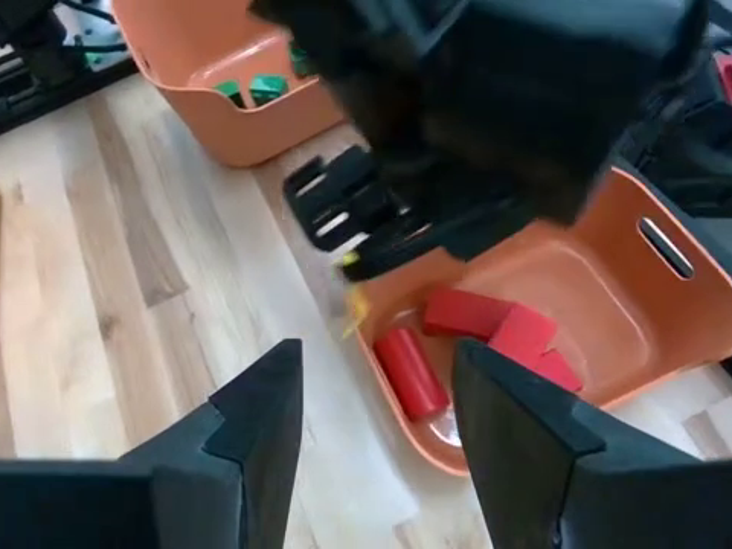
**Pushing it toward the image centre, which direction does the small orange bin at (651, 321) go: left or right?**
Left

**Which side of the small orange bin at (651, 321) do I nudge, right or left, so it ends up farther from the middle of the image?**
Left

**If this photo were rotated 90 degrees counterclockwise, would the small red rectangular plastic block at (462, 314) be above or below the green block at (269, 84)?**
Above

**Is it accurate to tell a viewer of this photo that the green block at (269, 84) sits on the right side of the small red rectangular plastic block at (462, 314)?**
No

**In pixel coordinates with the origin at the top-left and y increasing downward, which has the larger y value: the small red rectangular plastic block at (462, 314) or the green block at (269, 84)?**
The small red rectangular plastic block

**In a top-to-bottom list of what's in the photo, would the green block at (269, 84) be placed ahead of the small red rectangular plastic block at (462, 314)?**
Yes

